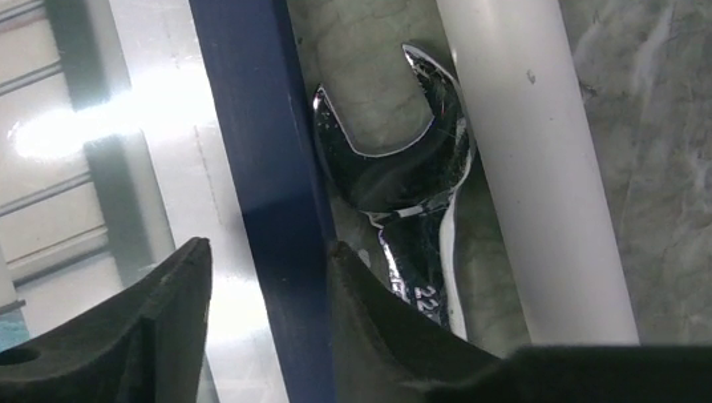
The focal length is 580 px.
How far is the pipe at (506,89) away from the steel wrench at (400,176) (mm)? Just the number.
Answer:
37
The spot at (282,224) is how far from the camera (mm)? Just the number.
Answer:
153
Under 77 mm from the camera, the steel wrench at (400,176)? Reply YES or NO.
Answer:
NO
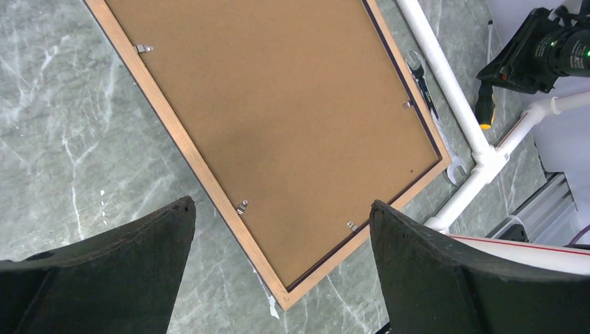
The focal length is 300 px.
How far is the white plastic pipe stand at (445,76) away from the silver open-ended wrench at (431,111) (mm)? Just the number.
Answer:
61
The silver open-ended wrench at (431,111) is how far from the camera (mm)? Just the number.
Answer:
468
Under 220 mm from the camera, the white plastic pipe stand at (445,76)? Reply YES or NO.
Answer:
NO
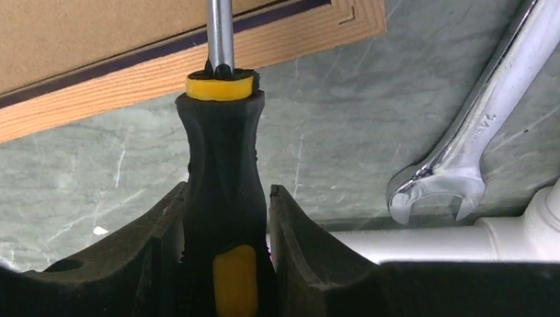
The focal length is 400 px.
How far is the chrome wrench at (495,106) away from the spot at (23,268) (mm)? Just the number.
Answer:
312
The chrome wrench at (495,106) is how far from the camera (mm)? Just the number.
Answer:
167
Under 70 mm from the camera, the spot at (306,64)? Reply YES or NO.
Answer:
NO
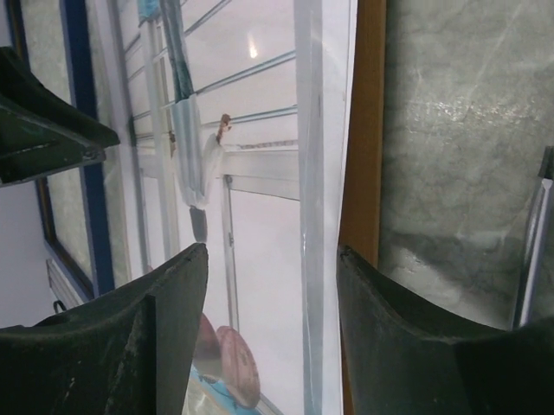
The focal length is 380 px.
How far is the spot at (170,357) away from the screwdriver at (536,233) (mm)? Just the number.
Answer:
115
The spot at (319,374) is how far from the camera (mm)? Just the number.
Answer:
198
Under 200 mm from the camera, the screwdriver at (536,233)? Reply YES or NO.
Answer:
YES
